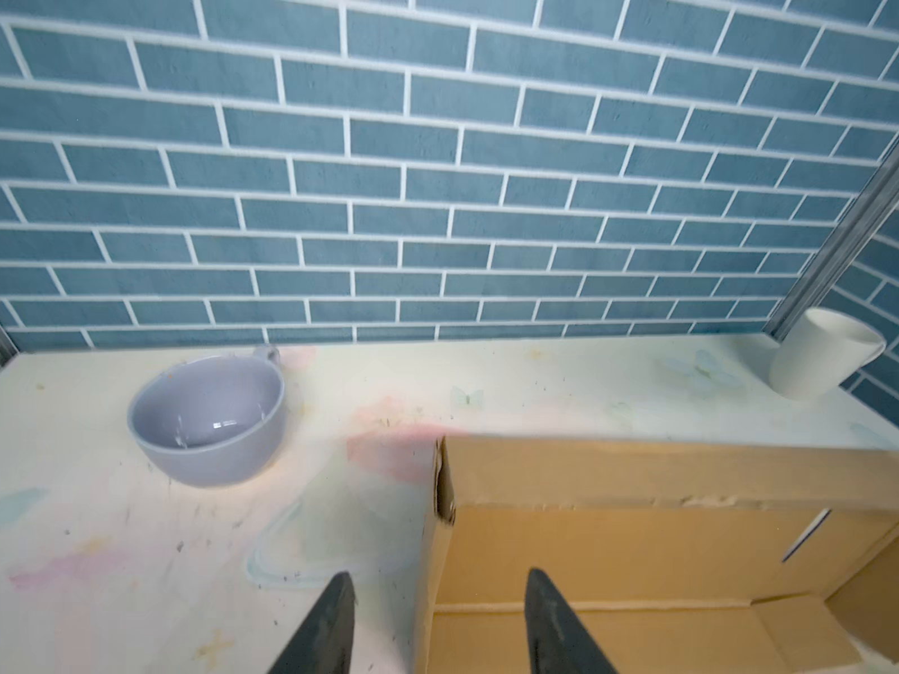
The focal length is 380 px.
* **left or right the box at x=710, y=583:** Right.
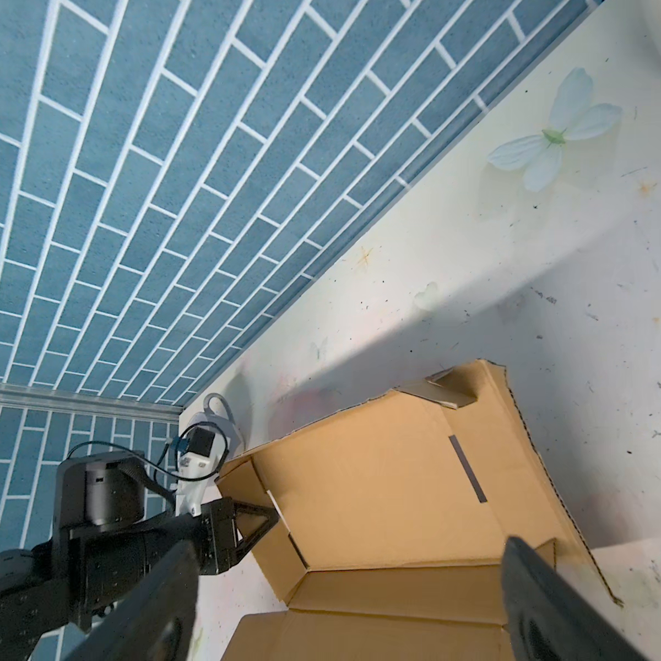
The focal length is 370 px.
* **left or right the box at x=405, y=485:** Right.
